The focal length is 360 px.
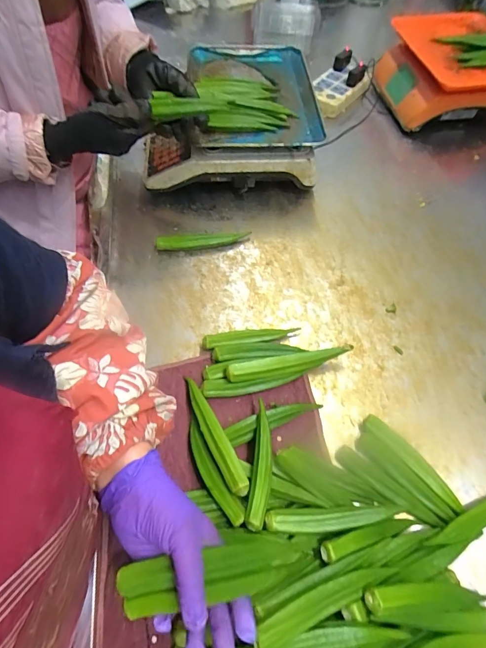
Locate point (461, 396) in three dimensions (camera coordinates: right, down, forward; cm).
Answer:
(30.1, 9.8, 50.2)

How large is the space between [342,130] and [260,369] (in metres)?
0.632

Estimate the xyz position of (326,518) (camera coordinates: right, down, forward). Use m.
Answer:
(0.087, 0.202, 0.382)

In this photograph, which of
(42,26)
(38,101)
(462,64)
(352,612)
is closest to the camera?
(352,612)

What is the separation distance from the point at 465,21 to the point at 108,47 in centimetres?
73.7

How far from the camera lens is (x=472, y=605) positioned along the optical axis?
1.191ft

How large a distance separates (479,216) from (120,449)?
0.707m

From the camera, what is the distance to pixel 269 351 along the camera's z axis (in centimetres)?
49.7

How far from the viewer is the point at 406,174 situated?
69.8 centimetres

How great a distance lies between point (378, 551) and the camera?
37.6 centimetres

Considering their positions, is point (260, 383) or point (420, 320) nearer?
point (260, 383)

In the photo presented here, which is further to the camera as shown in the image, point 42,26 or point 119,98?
point 119,98

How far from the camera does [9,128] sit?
1.359ft

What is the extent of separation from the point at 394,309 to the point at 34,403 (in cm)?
51.2

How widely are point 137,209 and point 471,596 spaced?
679 mm

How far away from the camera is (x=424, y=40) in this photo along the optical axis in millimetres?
729

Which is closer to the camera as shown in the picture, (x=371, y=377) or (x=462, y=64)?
(x=371, y=377)

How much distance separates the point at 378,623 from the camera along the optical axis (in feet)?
1.079

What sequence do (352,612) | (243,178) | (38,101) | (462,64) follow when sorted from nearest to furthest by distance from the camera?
1. (352,612)
2. (38,101)
3. (243,178)
4. (462,64)

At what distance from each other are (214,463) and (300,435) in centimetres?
12.1

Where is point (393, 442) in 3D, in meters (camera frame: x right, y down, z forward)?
(0.184, 0.144, 0.447)

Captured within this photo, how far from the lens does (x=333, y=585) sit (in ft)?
1.106

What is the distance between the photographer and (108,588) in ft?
1.252
